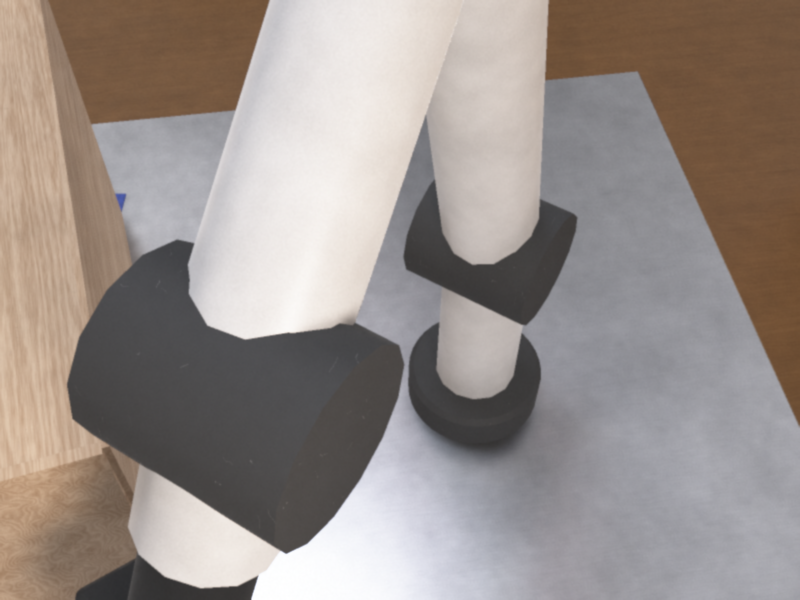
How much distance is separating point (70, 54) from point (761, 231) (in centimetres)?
141.5

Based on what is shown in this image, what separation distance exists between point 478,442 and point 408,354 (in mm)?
101

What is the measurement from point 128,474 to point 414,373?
0.304 meters

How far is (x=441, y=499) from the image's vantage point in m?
0.714

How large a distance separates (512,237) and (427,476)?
0.243 m

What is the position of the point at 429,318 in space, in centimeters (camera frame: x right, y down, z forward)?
(2.6, 1.6, 81.4)

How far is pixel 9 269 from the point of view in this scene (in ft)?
1.636

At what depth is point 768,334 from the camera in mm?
1546

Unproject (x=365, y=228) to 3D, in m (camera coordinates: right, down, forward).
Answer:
(-0.011, -0.023, 0.308)

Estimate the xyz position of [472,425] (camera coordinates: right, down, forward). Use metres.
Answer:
(0.055, 0.095, 0.716)

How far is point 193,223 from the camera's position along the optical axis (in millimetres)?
878

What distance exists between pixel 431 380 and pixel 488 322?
0.109m

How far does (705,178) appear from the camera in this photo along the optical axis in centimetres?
175.6

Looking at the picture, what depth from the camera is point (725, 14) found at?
2051 mm

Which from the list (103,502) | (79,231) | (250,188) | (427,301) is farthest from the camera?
(427,301)

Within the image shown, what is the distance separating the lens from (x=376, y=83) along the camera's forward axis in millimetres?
293

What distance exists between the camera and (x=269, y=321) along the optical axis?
0.991 feet

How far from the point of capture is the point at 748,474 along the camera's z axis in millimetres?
727

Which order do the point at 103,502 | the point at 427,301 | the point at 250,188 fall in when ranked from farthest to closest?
the point at 427,301
the point at 103,502
the point at 250,188

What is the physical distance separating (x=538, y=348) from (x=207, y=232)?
52.2cm

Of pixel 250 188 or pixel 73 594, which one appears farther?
pixel 73 594

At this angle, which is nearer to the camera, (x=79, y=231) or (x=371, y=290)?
(x=79, y=231)

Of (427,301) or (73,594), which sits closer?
(73,594)
